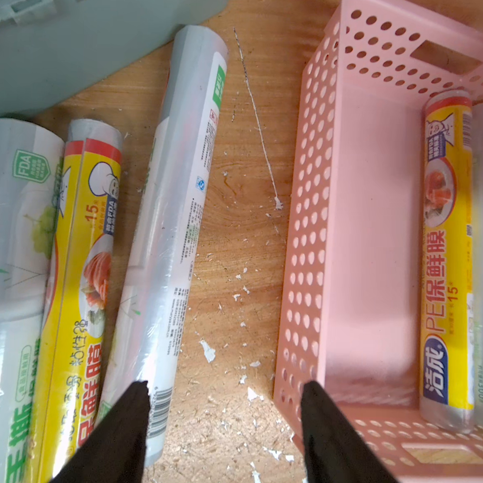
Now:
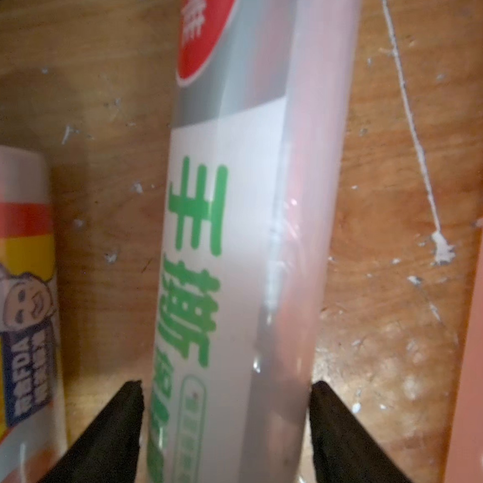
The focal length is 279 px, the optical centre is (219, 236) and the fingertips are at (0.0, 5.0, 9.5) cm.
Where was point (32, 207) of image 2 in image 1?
[119, 153]
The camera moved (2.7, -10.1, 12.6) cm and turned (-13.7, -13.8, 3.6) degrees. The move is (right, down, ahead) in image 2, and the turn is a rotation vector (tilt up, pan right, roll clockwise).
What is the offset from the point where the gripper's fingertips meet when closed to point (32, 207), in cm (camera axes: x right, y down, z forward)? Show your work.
Same point in image 1: (119, 153)
Lens distortion: small
Without the rotation = (119, 153) rotated by (13.7, 13.8, -3.6) degrees = (177, 86)
Shift in x = 177 − 32 = 145 px
Pixels from centre = 177 − 219 = -42 px
Depth = (focal length × move right − pixels from centre × move ahead) ÷ shift = (279 × 2.7 − (-42) × 12.6) ÷ 145 = (753.3 − (-529.2)) ÷ 145 = 1282.5 ÷ 145 = 8.8 cm
Right of the camera = (x − centre x) × depth ÷ focal length = (32 − 219) × 8.8 ÷ 279 = -5.9 cm
Down from the camera = (y − centre y) × depth ÷ focal length = (207 − 236) × 8.8 ÷ 279 = -0.9 cm
From the fingertips = (right, down, depth) − fingertips = (-5.9, -0.9, 8.8) − (0.0, 5.0, 9.5) = (-5.9, -5.9, -0.7) cm
Would closing now pinch that exact spot? no
